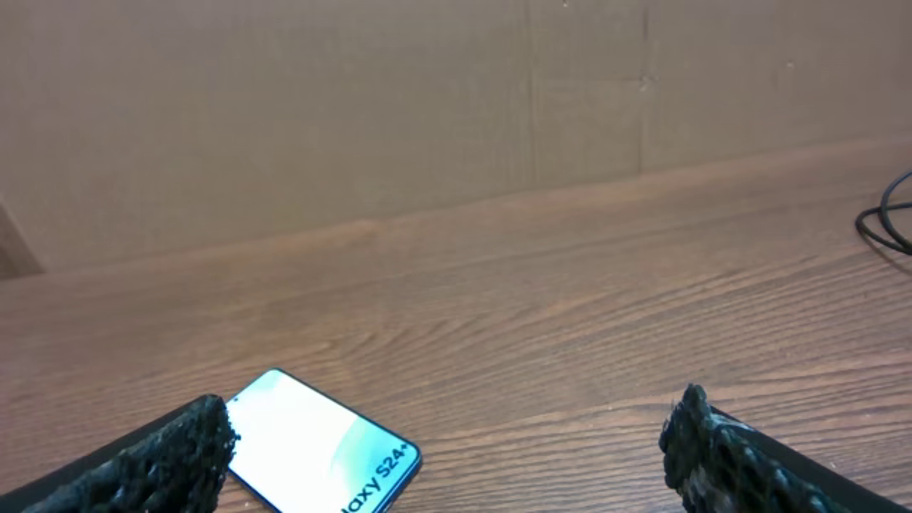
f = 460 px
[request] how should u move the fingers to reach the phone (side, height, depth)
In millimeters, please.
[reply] Left: 84 millimeters, down: 166 millimeters and forward: 129 millimeters
